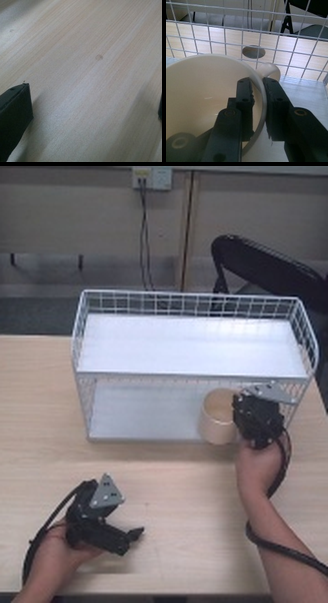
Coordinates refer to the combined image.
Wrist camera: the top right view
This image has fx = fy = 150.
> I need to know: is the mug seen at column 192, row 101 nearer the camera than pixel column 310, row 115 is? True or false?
false
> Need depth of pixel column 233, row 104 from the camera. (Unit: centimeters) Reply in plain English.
Measured from the camera, pixel column 233, row 104 is 8.3 centimeters away.
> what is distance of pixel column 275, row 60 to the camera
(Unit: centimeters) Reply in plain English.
From the lens, pixel column 275, row 60 is about 28.9 centimeters away.
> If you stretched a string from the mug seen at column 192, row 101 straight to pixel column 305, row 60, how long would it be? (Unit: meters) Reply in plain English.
As the crow flies, the mug seen at column 192, row 101 to pixel column 305, row 60 is 0.228 meters.
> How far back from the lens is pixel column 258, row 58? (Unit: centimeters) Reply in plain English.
Pixel column 258, row 58 lies at roughly 29.5 centimeters from the camera.
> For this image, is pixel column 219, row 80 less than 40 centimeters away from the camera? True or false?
true
